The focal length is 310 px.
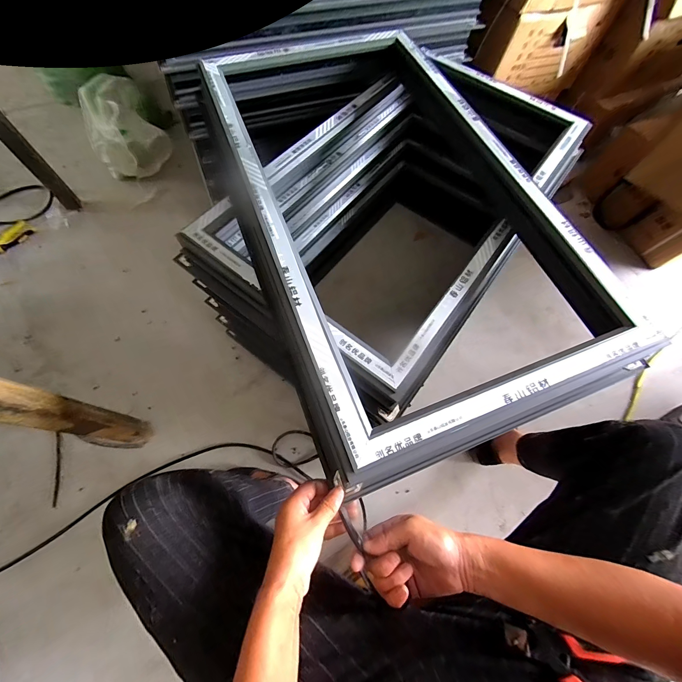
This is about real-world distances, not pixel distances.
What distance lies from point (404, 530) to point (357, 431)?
4.85 inches

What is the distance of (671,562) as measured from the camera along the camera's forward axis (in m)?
0.35

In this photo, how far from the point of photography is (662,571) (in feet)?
1.14

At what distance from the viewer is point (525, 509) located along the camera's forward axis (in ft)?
2.69

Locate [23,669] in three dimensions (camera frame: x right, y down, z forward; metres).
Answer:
(-0.677, 0.701, 0.658)

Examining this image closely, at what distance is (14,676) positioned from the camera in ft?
2.15

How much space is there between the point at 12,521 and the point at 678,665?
3.992ft

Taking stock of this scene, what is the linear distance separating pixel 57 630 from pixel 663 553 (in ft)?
3.64

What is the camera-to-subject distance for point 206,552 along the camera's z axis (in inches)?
14.60

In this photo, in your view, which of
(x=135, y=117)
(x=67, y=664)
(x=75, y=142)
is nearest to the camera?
(x=67, y=664)

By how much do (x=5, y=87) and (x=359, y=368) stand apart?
2.23 meters

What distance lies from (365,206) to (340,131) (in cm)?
36.5

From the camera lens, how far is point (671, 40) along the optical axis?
102.1 cm

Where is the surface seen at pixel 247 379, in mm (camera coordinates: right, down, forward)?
(-281, 117, 938)

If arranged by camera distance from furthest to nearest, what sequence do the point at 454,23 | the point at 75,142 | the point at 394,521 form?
the point at 75,142
the point at 454,23
the point at 394,521

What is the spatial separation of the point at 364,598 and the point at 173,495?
0.907 feet

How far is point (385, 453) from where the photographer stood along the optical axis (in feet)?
1.18

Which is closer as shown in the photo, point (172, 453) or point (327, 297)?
point (172, 453)

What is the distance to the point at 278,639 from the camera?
0.939 feet

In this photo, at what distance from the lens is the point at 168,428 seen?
0.88 meters

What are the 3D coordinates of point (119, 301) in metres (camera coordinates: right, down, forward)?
(-0.704, -0.125, 0.988)

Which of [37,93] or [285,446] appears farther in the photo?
[37,93]

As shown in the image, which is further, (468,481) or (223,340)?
(223,340)
